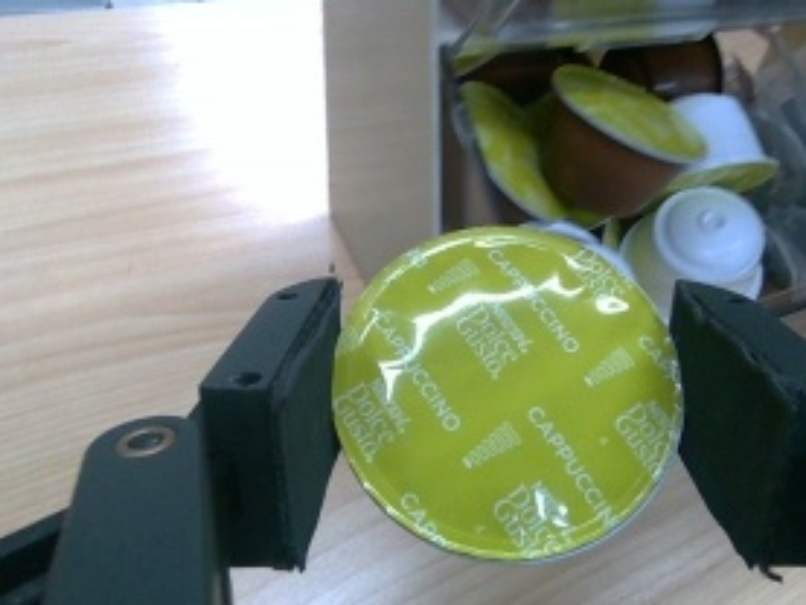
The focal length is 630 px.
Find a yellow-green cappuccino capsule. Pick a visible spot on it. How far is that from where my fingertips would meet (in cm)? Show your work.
Where the fingertips would meet: pixel (493, 310), depth ~ 10.8 cm
Yellow-green cappuccino capsule: pixel (504, 388), depth ~ 8.6 cm
Forward = object depth - fingertip depth = 8.6 - 10.8 = -2.2 cm
Right of the fingertips ~ 0.1 cm
Down from the fingertips ~ 1.2 cm
Total distance = sqrt(forward**2 + right**2 + down**2) = sqrt((-2.2)**2 + 0.1**2 + 1.2**2) = 2.5 cm
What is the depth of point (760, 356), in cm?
7.8
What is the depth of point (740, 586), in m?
0.209
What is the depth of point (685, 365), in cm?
9.6
